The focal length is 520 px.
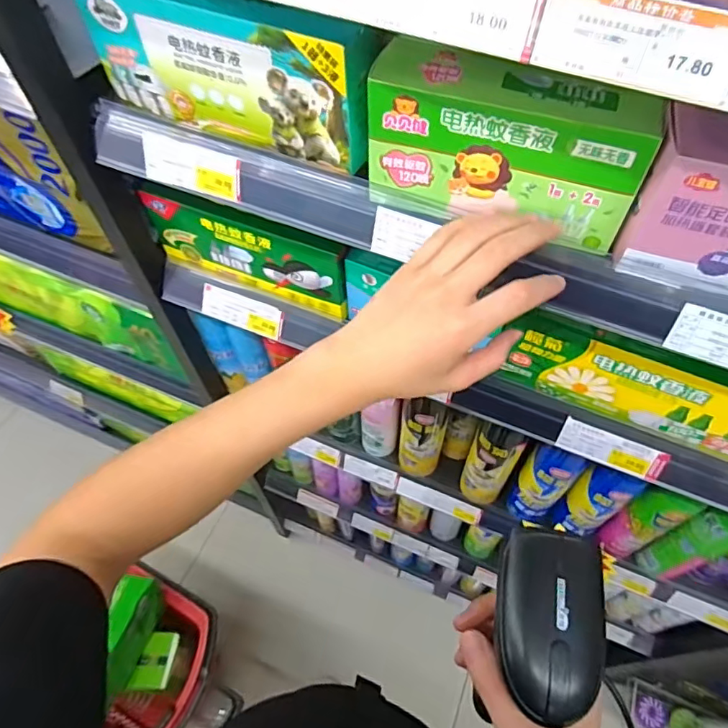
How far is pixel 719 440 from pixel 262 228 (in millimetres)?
483

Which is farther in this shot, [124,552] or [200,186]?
[200,186]

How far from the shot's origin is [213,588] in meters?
1.559

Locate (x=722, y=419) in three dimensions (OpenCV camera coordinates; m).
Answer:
(0.324, 0.049, 0.451)

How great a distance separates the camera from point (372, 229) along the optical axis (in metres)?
0.412

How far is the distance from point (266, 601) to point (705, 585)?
116.6cm

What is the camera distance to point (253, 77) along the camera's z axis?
38.0 cm

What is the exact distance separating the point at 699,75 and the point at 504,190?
145 mm

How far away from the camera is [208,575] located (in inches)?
61.48

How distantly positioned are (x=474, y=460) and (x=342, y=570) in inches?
37.78

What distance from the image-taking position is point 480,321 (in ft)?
1.066

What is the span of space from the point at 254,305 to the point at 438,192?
1.005ft

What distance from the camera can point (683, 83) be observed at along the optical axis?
0.750 feet

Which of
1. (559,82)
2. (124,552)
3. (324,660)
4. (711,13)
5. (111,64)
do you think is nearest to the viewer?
(711,13)

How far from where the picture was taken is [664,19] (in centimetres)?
21.8

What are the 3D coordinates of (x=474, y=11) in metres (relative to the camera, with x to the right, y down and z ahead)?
(0.056, -0.179, 0.248)

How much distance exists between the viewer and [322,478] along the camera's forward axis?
113.3 centimetres

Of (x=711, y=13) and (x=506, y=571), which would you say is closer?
(x=711, y=13)

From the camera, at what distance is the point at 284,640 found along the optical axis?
154.1cm

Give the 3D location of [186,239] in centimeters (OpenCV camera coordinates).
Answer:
(-19.1, -13.8, 58.0)

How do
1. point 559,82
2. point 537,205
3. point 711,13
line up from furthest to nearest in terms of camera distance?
1. point 537,205
2. point 559,82
3. point 711,13

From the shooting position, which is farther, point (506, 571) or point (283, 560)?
point (283, 560)

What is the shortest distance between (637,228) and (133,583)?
3.739 feet
